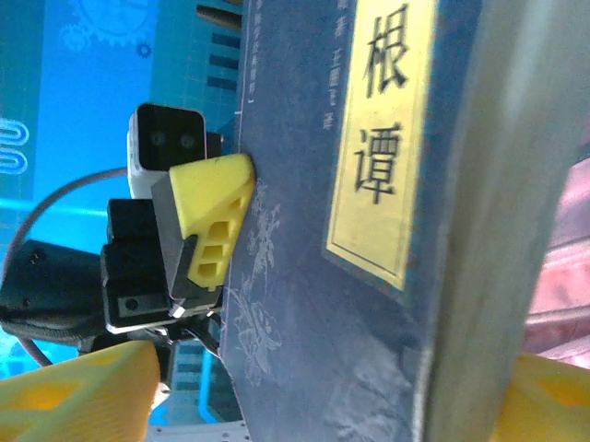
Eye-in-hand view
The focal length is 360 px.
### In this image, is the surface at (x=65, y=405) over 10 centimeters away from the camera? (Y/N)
N

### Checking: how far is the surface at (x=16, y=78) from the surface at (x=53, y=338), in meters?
0.645 meters

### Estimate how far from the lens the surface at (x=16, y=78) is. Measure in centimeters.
64.6 centimeters

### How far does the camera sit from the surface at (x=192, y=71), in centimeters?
72.3 centimeters

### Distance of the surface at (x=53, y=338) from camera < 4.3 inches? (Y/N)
N

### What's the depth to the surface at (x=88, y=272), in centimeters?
23.2 centimeters

